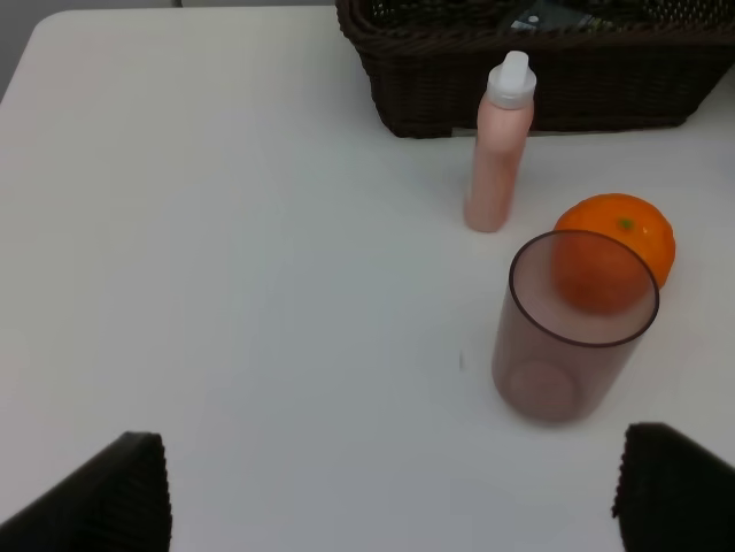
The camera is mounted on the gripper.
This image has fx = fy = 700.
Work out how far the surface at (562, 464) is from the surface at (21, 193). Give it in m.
0.408 m
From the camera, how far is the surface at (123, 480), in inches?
3.9 in
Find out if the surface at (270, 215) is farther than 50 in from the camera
no
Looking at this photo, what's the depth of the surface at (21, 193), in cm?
50.6 cm
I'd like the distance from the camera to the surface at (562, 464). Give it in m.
0.389 m
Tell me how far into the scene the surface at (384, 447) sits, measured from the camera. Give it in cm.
39.5 cm
